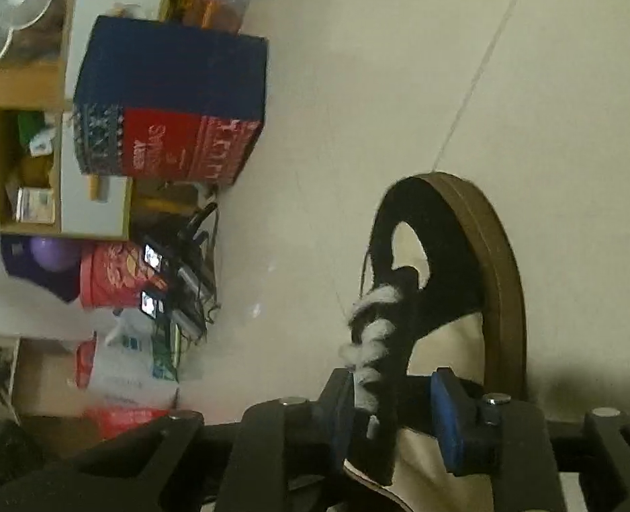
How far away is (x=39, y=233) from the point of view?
4.180ft

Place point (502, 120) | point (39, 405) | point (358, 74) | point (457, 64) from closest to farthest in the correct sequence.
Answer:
point (502, 120), point (457, 64), point (358, 74), point (39, 405)

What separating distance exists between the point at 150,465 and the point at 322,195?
0.438 m

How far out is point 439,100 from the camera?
0.313 metres

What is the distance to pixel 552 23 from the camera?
21.5 centimetres

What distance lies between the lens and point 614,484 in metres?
0.059

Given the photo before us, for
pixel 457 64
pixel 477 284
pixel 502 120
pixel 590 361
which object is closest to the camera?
pixel 590 361

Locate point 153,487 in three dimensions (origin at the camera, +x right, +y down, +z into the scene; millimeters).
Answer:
(-25, 34, 66)

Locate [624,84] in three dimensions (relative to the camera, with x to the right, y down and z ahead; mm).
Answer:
(130, -75, 175)

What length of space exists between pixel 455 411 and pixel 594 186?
14.5cm

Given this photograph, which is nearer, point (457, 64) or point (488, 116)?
point (488, 116)

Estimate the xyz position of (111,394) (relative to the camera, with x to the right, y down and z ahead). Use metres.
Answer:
(-0.815, 0.534, 1.797)

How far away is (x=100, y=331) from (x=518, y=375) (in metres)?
1.892

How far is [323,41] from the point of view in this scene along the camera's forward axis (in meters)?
0.539

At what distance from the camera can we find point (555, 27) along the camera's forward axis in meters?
0.213

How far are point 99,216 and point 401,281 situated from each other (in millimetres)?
1261

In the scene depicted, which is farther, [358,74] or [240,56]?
[240,56]

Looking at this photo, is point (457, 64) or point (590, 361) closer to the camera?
point (590, 361)

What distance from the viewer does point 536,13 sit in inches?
8.91

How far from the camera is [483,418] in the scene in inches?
3.61

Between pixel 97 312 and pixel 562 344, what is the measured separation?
1869mm

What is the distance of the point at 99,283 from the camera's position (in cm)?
148.9

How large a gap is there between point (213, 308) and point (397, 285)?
2.899ft
